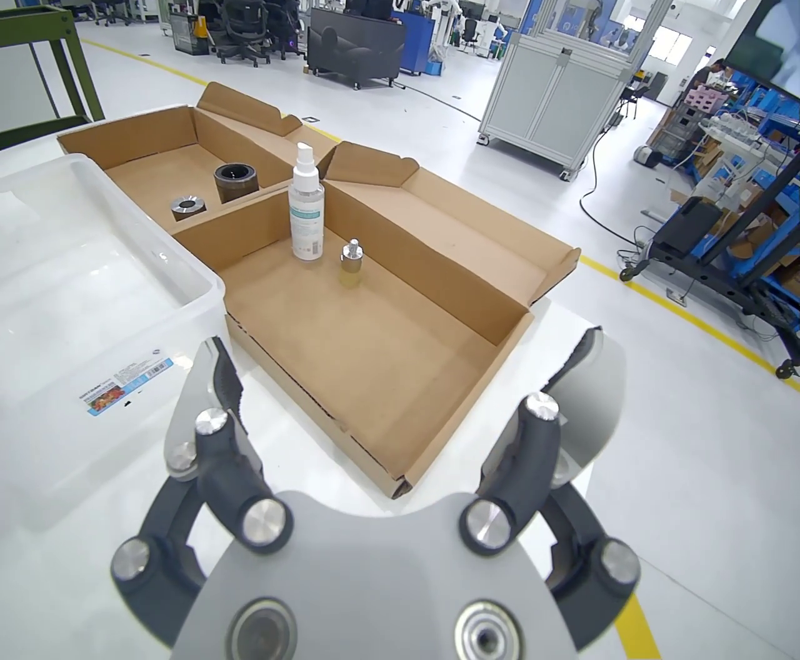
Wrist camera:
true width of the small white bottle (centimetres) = 3.8
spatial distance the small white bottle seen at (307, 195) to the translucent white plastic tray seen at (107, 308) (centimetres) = 24.5
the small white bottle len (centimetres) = 13.5
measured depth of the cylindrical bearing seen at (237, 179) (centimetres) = 36.3
